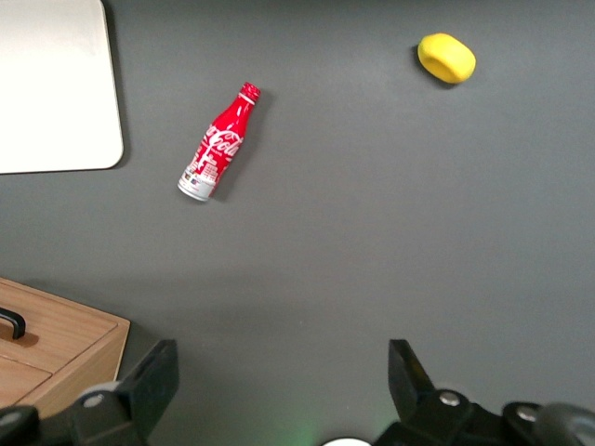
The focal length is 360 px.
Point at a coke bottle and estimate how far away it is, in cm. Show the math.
Location: (218, 144)
Endpoints: (189, 196), (254, 86)
Span in pixels = sqrt((254 - 189)^2 + (196 - 86)^2) = 128 px
True span: about 19.1 cm
Distance = focal length * true span / span in pixels = 360 * 19.1 / 128 = 53.7 cm
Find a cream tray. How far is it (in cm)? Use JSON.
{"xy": [51, 87], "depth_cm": 56.5}
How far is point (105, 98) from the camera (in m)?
0.563
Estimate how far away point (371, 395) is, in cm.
63.7
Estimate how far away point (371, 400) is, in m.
0.638
